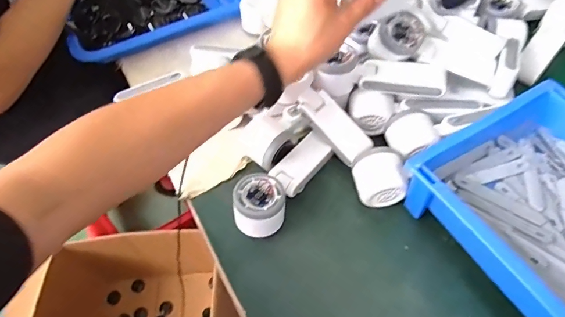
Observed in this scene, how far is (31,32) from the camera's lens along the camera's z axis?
1.737 feet

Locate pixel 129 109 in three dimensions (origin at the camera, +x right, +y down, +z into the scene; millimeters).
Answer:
(-131, -42, 335)

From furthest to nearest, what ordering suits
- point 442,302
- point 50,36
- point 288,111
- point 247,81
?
point 50,36 > point 288,111 > point 442,302 > point 247,81

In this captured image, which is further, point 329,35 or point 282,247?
point 282,247

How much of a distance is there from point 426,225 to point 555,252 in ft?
0.41

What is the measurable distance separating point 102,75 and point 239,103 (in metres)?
0.48

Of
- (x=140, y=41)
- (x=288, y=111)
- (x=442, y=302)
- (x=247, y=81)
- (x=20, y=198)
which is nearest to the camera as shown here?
(x=20, y=198)

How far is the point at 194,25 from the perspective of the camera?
66.2cm

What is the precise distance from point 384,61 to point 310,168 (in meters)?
0.17

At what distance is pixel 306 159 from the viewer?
1.598 ft

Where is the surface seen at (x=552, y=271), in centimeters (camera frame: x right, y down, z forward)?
(25.7, 10.8, 37.3)

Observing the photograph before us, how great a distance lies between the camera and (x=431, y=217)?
0.46 m

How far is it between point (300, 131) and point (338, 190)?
0.10m

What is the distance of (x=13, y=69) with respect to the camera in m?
0.54

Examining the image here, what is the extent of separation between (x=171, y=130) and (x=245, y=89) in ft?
0.25

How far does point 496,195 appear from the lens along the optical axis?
0.42 meters

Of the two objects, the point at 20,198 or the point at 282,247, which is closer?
the point at 20,198

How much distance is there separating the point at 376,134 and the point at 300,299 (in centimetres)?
23.0

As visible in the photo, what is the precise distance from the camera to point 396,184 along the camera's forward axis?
437 millimetres

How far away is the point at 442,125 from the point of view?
487mm

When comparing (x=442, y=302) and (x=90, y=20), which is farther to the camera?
(x=90, y=20)

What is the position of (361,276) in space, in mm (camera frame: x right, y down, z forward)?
(88, 132, 436)

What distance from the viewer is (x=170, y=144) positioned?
340 mm
